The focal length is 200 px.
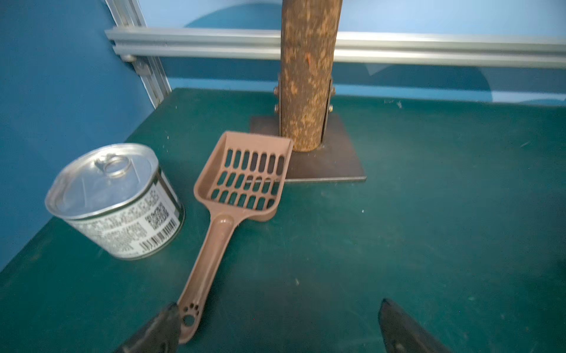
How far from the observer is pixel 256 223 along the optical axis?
0.19 meters

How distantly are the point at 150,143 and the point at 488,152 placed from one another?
1.514ft

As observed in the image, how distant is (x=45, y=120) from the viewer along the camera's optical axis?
0.814ft

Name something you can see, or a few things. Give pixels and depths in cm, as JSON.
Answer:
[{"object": "brown slotted scoop", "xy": [242, 180], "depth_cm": 22.3}, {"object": "tin can", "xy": [113, 199], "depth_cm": 14.1}]

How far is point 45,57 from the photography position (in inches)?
9.69

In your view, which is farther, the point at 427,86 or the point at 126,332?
the point at 427,86

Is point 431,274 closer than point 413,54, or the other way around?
point 431,274

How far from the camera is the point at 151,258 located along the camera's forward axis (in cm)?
17.4

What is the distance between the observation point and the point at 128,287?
0.16 meters

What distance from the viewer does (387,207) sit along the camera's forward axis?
20.6 centimetres

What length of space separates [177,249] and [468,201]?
29.9 cm

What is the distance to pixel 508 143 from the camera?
27.8cm

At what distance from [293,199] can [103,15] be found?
398 mm

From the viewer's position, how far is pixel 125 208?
139mm

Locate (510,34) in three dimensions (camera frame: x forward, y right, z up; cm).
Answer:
(30.4, 35.2, 22.4)

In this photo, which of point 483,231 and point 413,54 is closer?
point 483,231

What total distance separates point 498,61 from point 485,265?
0.31m

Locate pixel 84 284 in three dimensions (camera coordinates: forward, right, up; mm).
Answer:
(161, -159, -72)
